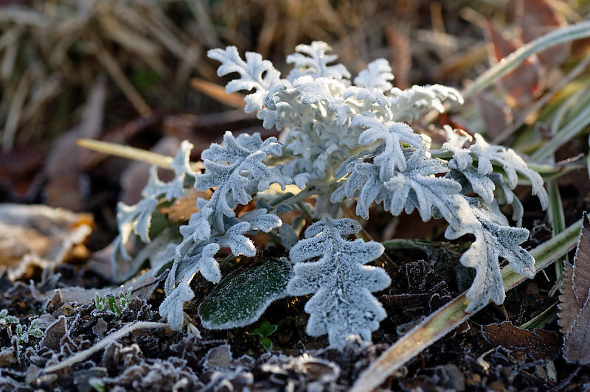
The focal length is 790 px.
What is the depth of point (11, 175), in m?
0.62
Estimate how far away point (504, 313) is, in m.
0.35
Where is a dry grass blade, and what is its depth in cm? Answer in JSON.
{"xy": [105, 343], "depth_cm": 31.9}
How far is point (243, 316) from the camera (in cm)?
33.2
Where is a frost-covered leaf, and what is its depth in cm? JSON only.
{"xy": [404, 188], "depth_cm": 32.4}
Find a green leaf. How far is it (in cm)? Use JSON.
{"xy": [245, 295], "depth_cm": 34.2}
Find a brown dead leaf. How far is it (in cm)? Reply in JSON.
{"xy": [521, 74], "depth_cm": 49.3}
